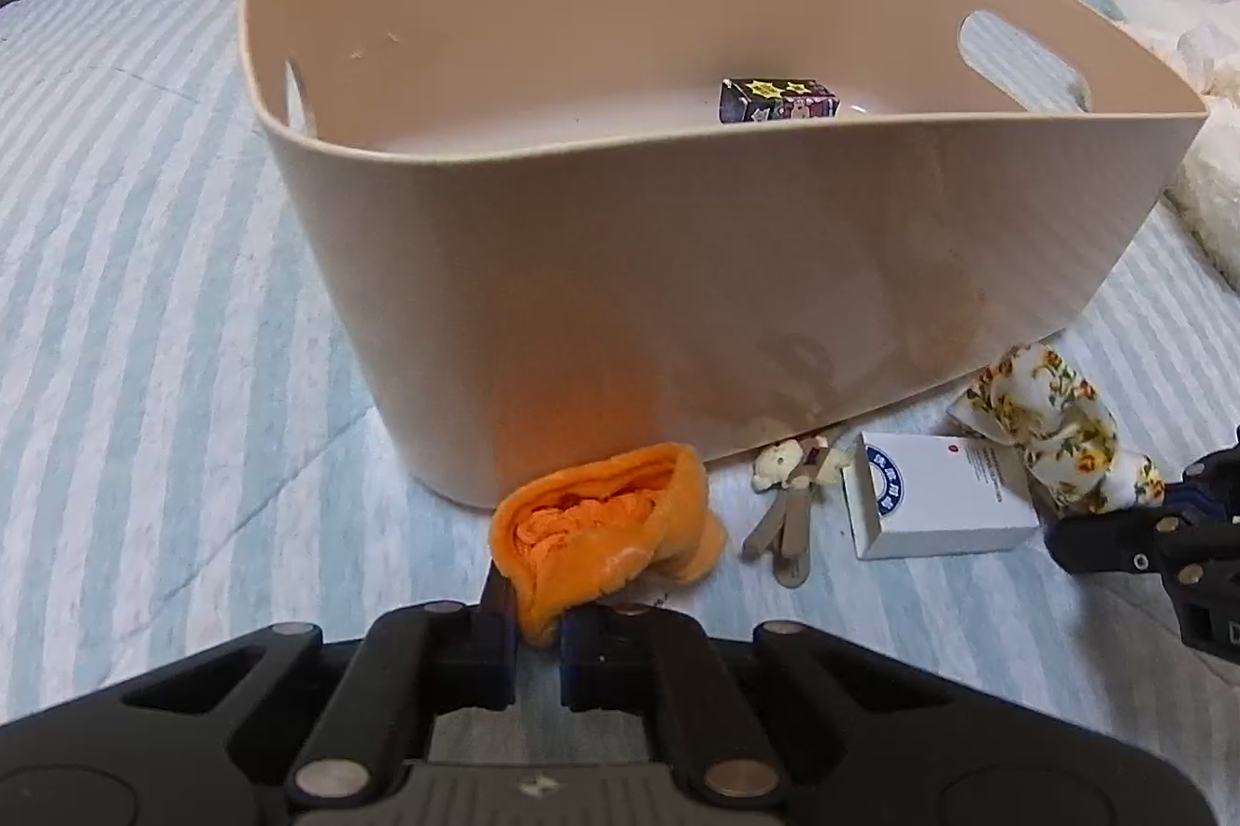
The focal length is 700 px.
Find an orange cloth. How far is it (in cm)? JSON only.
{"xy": [604, 527], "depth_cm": 12.9}
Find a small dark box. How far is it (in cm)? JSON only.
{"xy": [776, 99], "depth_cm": 27.4}
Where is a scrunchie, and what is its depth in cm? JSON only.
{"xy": [1050, 414], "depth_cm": 14.5}
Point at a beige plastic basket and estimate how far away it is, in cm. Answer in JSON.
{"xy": [725, 248], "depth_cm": 10.8}
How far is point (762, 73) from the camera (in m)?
0.294
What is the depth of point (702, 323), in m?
0.124
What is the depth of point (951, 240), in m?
0.125
